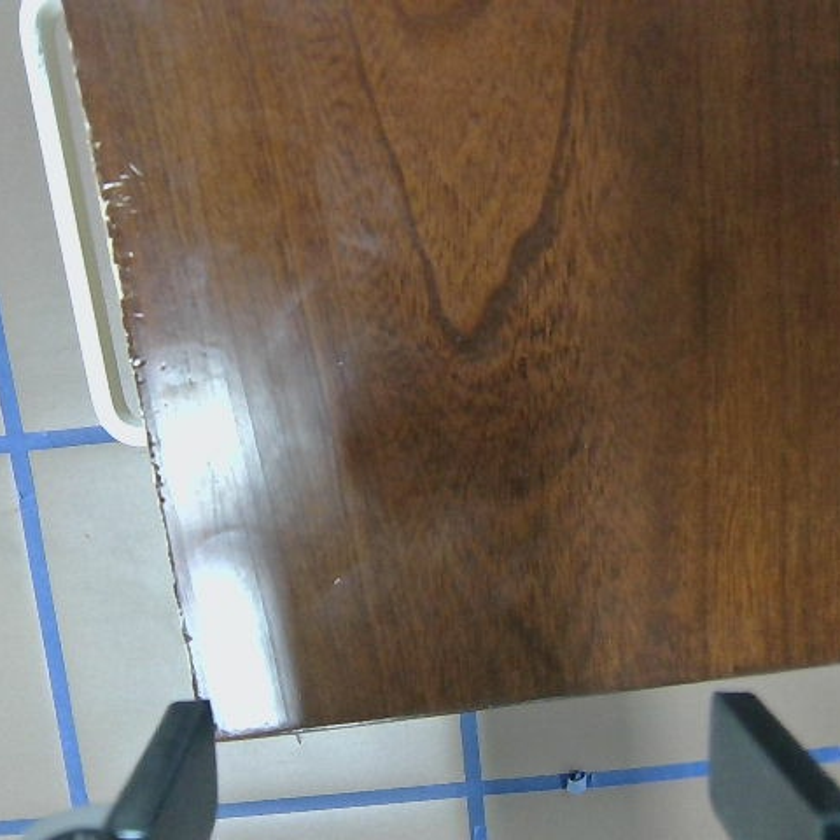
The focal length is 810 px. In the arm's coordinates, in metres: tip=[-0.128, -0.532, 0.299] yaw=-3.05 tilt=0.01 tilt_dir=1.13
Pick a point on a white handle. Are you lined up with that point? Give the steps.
White handle: at (98, 366)
Where the gripper would land: (438, 572)
Gap right in the image: about -0.121 m
Gap up in the image: about 0.062 m
Image right, in the arm's axes = (cos(yaw), sin(yaw)) = (cos(-3.05), sin(-3.05)) = (-0.996, -0.091)
Image up, in the arm's axes = (-sin(yaw), cos(yaw)) = (0.091, -0.996)
Move = gap right * image right + gap up * image up = -0.121 * (-0.996, -0.091) + 0.062 * (0.091, -0.996) = (0.126, -0.051) m
Target = tip + move = (-0.128, -0.532) + (0.126, -0.051) = (-0.002, -0.583) m
Distance to move = sqrt(0.126^2 + (-0.051)^2) = 0.136 m
Lined up (within 0.02 m)? 0.136 >= 0.02, so no
